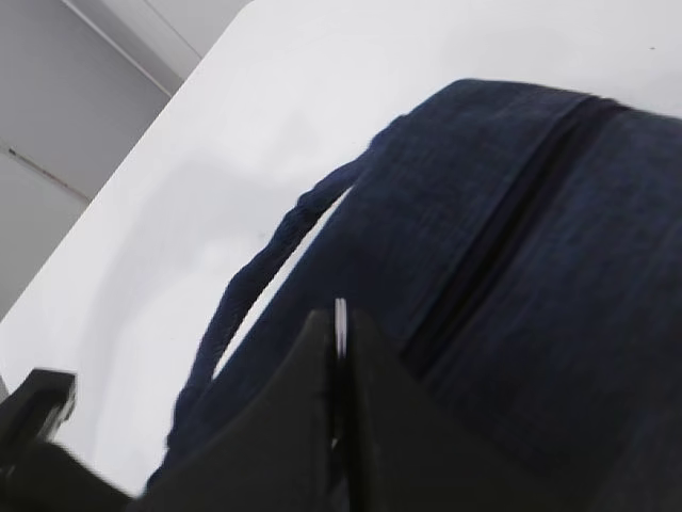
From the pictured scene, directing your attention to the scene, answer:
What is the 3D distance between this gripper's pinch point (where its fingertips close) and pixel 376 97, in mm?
445

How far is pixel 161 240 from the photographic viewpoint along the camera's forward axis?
63.7cm

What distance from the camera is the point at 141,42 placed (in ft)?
4.018

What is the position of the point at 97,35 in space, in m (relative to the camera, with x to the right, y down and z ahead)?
(-0.589, -0.481, 1.264)

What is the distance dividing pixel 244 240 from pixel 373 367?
1.509 feet

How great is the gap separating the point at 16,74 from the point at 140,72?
28.8cm

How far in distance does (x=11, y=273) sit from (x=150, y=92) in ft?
1.820

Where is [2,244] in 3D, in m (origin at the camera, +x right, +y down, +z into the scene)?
(-0.752, 0.018, 1.164)

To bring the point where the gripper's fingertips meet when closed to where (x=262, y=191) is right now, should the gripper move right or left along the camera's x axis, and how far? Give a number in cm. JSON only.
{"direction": "left", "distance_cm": 8.6}

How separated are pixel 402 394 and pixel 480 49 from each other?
17.94 inches

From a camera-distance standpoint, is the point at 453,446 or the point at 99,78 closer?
the point at 453,446

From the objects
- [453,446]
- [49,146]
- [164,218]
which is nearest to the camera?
[453,446]

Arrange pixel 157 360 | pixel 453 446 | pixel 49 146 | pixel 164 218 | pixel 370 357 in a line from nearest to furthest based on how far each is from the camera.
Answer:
pixel 453 446
pixel 370 357
pixel 157 360
pixel 164 218
pixel 49 146

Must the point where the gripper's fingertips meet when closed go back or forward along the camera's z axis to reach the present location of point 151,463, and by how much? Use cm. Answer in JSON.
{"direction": "forward", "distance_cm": 33.2}

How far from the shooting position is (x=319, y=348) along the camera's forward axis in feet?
0.325

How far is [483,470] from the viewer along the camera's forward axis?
6.4 cm

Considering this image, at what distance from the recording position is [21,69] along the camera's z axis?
3.763 ft

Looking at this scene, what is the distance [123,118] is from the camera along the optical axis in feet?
4.336

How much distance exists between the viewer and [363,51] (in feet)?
1.931

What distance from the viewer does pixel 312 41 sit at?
2.200 ft

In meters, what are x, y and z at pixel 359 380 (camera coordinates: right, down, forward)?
(0.003, 0.025, 0.089)

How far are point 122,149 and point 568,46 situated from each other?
116.7cm

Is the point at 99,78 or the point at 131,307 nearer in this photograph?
the point at 131,307

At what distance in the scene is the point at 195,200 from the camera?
64.0 centimetres

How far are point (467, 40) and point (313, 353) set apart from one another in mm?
465

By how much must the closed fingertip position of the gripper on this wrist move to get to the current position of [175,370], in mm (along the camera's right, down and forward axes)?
(-158, 102, 377)
